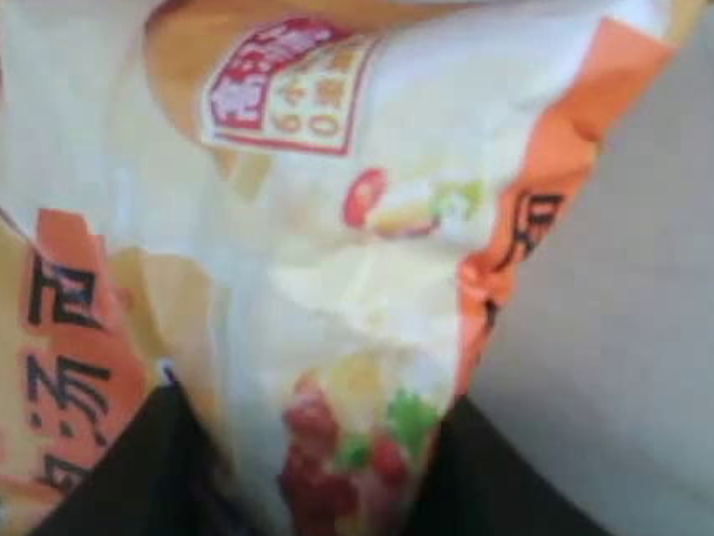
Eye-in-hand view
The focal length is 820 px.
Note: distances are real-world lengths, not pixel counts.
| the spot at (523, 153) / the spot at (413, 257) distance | 0.015 m. |
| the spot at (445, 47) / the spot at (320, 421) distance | 0.041 m. |
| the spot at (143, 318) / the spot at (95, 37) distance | 0.036 m. |
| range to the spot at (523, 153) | 0.083 m. |
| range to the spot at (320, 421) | 0.089 m. |
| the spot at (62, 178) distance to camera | 0.108 m. |
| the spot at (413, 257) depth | 0.085 m. |
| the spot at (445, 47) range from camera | 0.083 m. |
